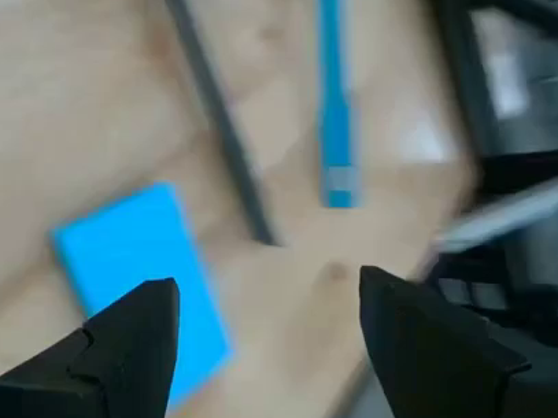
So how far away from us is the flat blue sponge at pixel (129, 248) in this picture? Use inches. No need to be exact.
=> 8 inches
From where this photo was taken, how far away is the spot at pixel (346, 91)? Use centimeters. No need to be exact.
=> 31 centimeters
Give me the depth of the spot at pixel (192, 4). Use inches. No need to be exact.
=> 10 inches
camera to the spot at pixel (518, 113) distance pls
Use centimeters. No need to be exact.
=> 57 centimeters
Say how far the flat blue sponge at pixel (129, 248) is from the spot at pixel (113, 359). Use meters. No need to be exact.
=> 0.15 meters
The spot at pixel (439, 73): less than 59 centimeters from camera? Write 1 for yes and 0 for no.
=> 1
